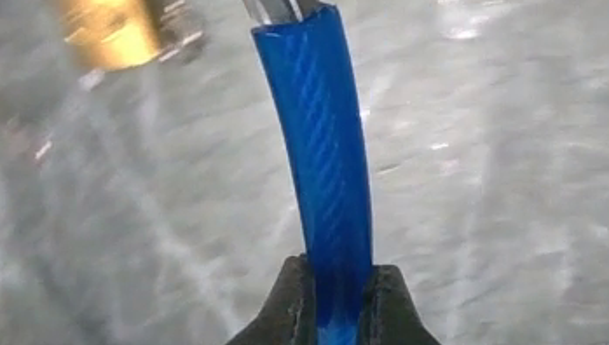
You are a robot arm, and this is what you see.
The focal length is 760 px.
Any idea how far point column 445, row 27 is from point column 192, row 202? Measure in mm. 131 mm.
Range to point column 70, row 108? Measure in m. 0.310 m.
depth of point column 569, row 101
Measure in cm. 22.5 cm.
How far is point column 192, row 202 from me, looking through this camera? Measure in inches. 12.2 in.
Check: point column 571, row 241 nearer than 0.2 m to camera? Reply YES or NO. NO.
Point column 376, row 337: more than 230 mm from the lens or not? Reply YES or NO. NO.
